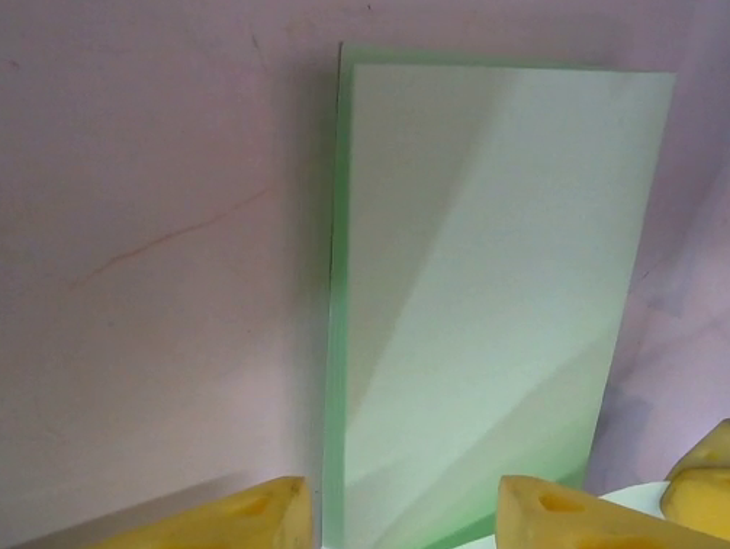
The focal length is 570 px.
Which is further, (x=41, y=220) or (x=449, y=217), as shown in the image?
(x=449, y=217)

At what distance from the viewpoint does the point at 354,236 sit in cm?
8.7

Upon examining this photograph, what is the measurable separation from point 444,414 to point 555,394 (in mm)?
42

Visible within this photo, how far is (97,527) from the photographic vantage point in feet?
0.272

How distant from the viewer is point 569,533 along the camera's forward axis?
6.8 centimetres

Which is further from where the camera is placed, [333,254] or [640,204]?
[640,204]

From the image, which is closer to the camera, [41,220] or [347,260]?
[41,220]

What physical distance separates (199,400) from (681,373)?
0.919 feet

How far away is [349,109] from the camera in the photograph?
80 mm

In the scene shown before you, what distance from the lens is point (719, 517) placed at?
0.461 ft

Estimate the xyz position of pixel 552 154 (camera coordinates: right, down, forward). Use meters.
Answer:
(0.036, -0.023, 0.109)

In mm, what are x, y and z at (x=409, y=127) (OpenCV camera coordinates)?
(7, -22, 86)

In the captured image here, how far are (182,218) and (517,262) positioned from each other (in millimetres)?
66

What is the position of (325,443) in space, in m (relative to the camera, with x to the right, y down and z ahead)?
(-0.007, 0.032, 0.109)

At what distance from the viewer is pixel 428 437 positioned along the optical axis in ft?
0.374

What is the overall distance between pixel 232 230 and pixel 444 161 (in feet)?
0.116

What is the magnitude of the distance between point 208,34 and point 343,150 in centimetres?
2.3

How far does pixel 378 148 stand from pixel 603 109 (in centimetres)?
5.8

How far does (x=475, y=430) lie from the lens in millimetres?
124

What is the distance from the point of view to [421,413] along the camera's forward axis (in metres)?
0.110

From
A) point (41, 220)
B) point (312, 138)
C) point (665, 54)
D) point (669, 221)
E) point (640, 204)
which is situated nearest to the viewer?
point (41, 220)

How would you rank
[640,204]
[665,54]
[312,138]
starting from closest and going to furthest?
1. [312,138]
2. [640,204]
3. [665,54]

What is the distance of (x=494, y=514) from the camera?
141mm
